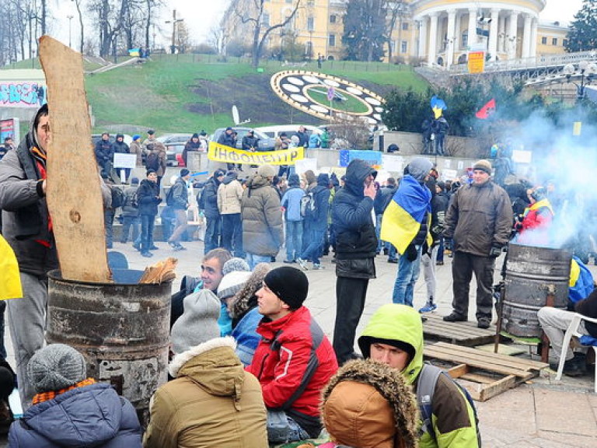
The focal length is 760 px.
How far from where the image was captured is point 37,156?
444 cm

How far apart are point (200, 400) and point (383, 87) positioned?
6243cm

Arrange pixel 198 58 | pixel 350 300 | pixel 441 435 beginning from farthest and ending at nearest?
pixel 198 58 > pixel 350 300 > pixel 441 435

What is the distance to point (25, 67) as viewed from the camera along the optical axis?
195ft

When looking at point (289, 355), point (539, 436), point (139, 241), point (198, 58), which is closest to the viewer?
point (289, 355)

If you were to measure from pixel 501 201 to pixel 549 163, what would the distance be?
36.7 feet

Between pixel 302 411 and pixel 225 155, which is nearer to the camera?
pixel 302 411

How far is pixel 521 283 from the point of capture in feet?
25.1

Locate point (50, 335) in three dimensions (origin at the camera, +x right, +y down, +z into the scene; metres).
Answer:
(-1.23, 0.55, 3.78)

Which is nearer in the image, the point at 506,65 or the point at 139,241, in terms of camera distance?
the point at 139,241

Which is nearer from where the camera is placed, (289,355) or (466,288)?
(289,355)

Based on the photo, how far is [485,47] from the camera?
7362 cm

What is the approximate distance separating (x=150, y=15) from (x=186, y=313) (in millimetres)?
65613

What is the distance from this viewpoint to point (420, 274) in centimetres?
1426

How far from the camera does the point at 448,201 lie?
16359 mm

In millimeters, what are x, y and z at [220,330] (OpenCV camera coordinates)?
(-501, 686, 4895)

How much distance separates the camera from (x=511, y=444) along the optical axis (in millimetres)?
5461

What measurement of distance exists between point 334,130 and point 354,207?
27.2 metres

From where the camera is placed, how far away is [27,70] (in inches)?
1362

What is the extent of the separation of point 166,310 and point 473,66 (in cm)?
5314

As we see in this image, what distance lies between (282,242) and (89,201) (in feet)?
30.0

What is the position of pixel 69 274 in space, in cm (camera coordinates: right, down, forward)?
(-117, 26, 390)

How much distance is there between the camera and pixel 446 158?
30.8m
